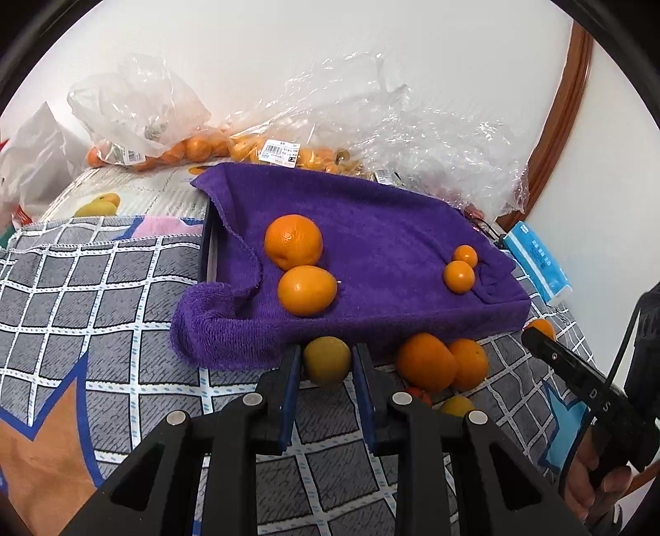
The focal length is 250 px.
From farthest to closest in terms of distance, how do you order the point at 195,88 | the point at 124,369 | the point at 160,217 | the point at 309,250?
the point at 195,88 > the point at 160,217 > the point at 309,250 > the point at 124,369

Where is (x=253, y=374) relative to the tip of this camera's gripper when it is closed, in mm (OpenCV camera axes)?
(-41, 14, 3)

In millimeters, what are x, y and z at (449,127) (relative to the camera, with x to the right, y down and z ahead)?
(179, -233, 283)

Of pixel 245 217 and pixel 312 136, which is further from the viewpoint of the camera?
pixel 312 136

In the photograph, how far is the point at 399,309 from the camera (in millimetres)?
199

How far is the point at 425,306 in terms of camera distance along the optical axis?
213 mm

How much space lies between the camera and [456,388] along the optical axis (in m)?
0.155

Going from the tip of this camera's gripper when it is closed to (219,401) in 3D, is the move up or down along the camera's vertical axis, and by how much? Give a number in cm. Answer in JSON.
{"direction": "down", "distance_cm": 2.6}

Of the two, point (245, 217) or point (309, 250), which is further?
point (245, 217)

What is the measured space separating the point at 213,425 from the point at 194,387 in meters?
0.058

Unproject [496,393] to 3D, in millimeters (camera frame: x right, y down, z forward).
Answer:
(145, 91, 167)

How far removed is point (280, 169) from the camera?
25.4 cm

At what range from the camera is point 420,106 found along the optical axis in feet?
1.202

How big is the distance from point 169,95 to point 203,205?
0.477 ft

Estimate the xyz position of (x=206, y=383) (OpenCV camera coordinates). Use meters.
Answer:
(-0.065, 0.052, 0.120)

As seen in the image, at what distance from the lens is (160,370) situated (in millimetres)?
111

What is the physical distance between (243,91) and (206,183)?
0.250 m

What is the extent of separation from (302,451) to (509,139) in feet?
1.423

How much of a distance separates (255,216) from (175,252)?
0.291 ft

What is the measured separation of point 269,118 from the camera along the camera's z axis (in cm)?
30.6

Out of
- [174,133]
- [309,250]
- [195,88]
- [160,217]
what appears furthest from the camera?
[195,88]

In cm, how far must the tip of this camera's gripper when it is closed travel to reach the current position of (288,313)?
4.4

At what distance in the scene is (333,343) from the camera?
116 mm

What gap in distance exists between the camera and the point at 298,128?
0.317 meters

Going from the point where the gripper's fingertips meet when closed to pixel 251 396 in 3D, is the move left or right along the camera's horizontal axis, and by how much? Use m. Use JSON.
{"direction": "left", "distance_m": 0.025}

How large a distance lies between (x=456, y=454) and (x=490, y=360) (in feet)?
0.577

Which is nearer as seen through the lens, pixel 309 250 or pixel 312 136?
pixel 309 250
